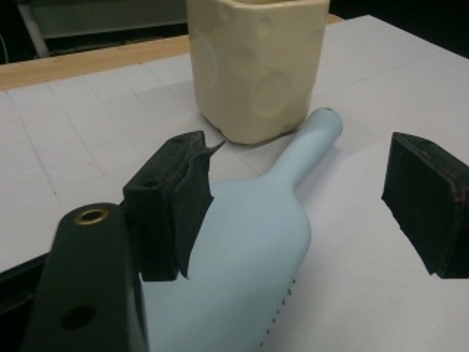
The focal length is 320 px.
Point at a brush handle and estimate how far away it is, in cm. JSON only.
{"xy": [318, 132], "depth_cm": 23.7}
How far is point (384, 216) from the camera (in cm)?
22.4
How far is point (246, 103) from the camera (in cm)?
22.4
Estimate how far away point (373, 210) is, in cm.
22.7
